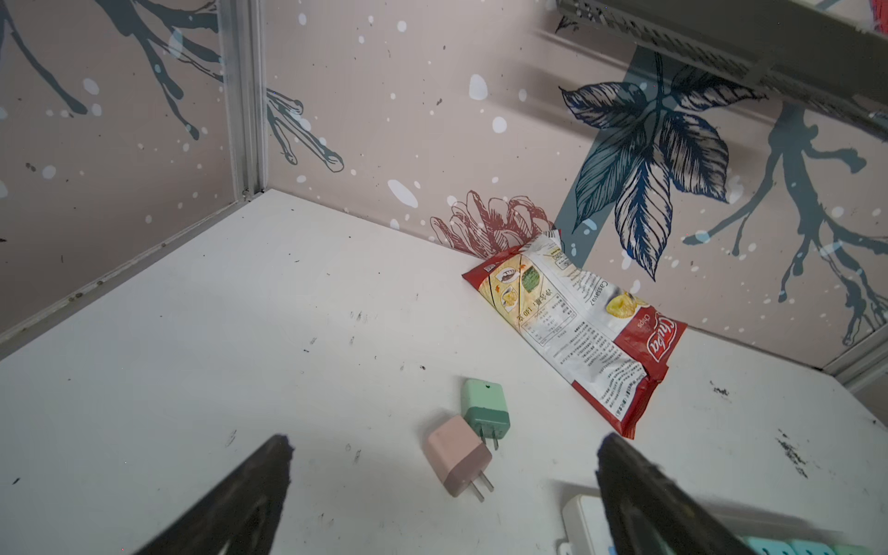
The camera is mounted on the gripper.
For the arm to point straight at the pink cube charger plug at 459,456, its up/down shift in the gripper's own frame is 156 mm down.
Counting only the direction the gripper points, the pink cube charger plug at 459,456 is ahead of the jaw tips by 105 mm.
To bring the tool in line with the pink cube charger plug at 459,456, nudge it right.
